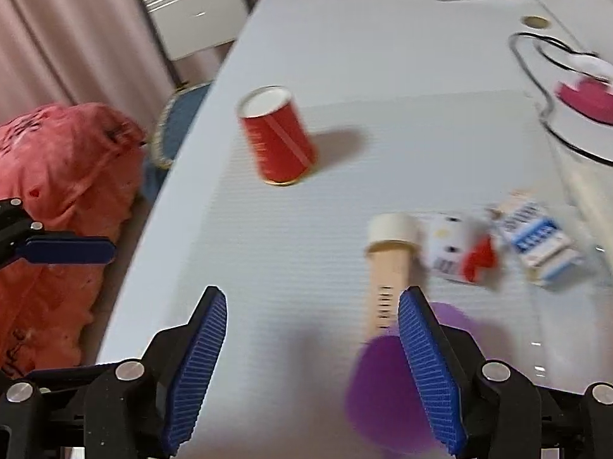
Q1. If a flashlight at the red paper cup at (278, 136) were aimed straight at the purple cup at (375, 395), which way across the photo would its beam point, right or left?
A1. right

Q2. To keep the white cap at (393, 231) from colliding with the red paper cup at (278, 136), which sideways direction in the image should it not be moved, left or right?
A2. left

